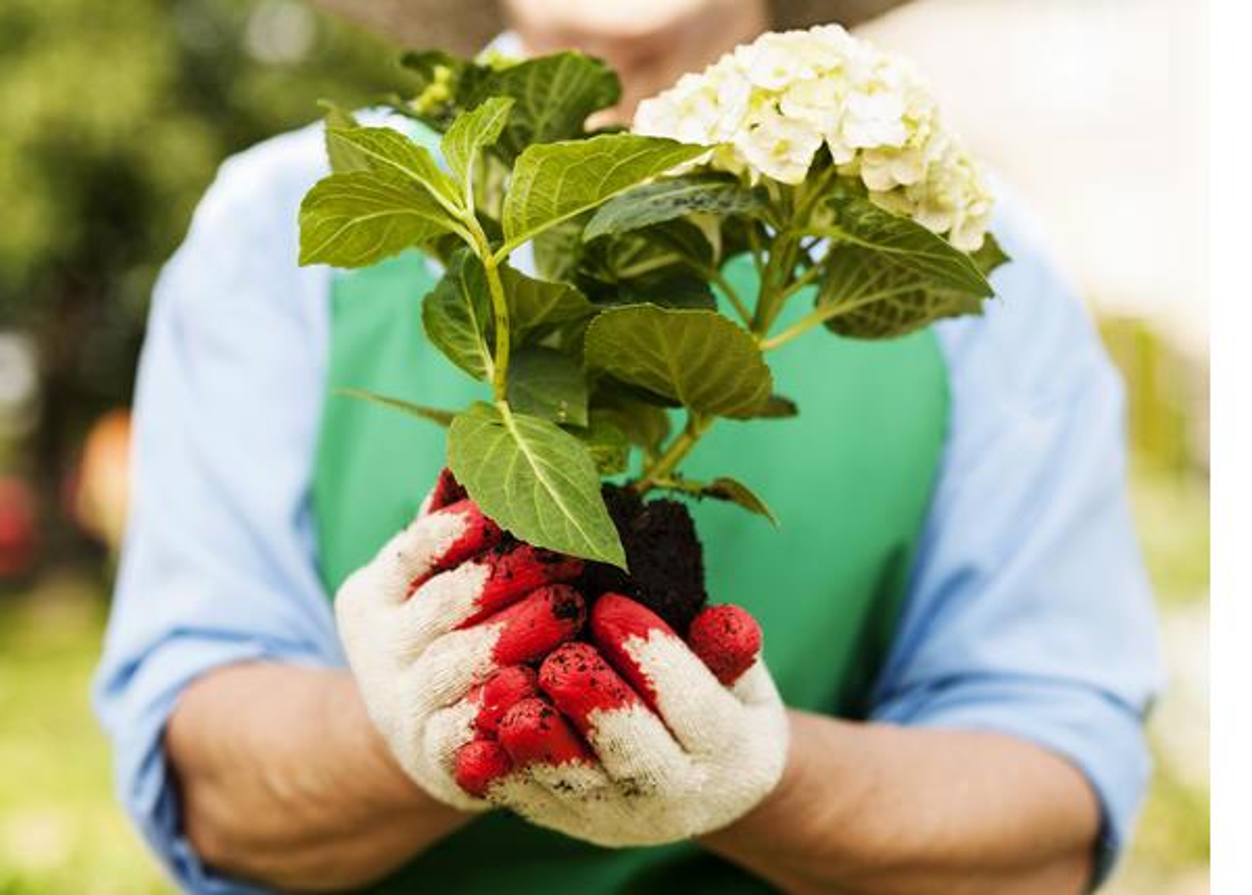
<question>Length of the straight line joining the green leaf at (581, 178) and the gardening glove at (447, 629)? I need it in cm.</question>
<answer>approximately 19.2 centimetres</answer>
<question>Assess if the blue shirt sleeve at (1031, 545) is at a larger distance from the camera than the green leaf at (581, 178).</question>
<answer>yes</answer>
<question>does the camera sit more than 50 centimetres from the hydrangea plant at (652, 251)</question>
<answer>yes</answer>
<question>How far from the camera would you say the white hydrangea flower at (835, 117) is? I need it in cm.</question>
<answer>approximately 93.5 centimetres</answer>
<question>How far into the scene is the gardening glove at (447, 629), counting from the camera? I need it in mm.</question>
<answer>approximately 970 millimetres</answer>
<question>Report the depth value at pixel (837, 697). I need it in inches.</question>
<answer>approximately 53.8 inches</answer>
